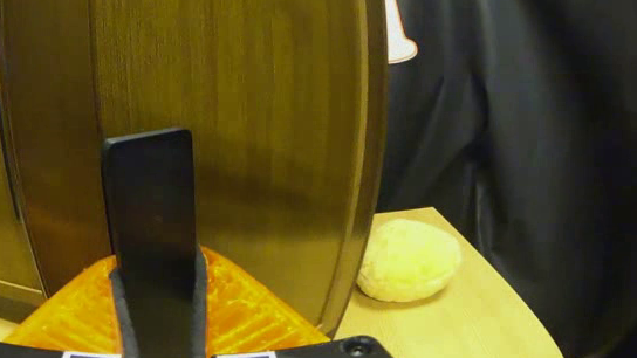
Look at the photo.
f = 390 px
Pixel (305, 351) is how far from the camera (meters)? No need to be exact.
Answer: 0.08 meters
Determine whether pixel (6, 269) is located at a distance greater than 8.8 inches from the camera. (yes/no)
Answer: Yes
